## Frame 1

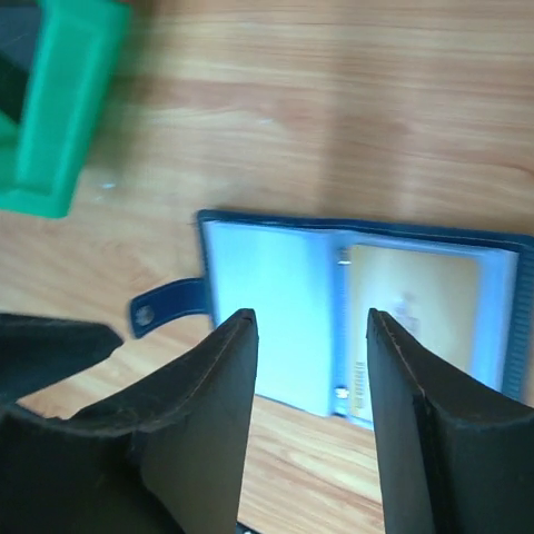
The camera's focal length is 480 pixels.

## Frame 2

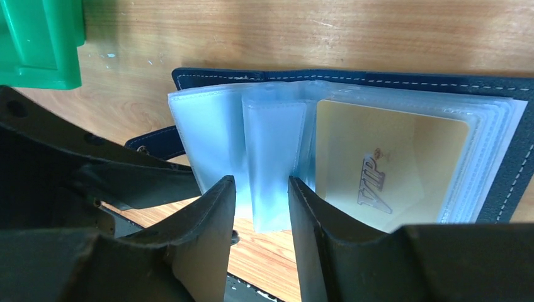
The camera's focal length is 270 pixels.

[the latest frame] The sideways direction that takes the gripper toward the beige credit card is right.
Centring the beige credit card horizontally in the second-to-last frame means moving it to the left.
